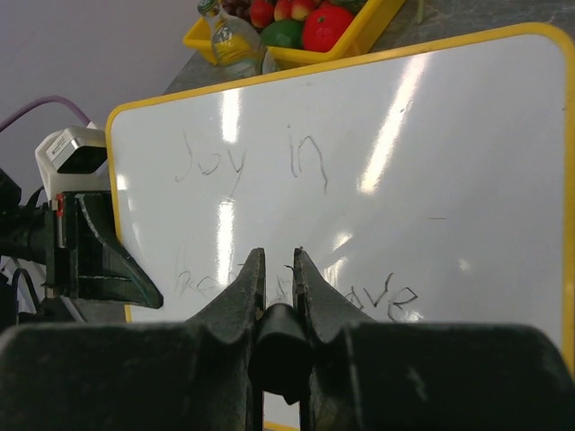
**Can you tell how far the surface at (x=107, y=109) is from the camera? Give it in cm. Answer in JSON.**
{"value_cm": 72.5}

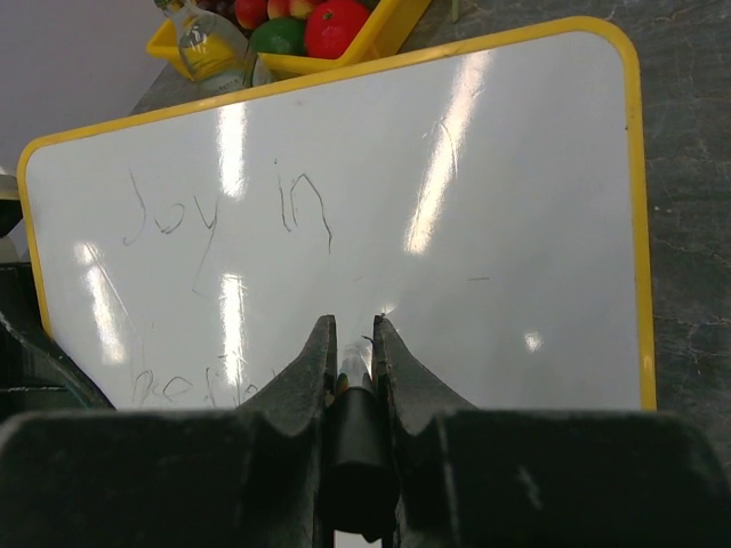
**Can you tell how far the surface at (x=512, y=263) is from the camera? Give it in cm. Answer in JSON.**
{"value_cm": 20.3}

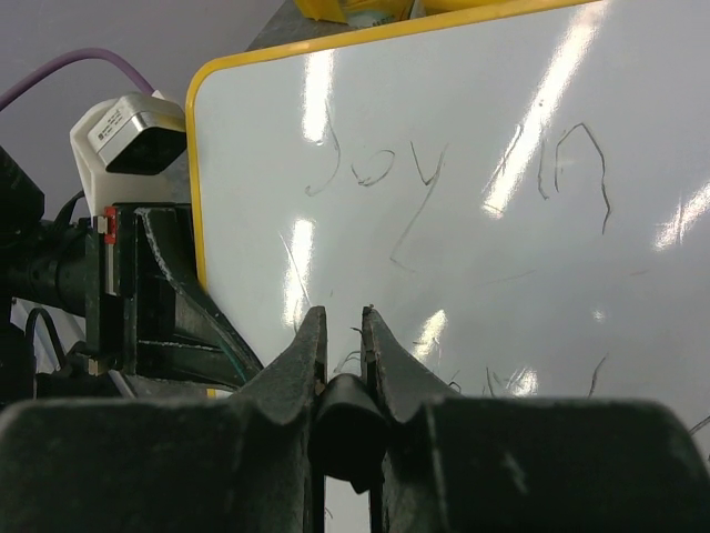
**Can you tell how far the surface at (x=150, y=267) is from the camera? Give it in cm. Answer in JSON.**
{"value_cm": 24.7}

